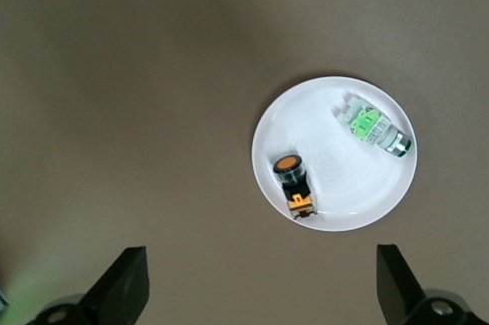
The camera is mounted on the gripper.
> how much distance between gripper fingers and the plate at (359, 182)
Answer in meters. No need to be exact.
0.31 meters.
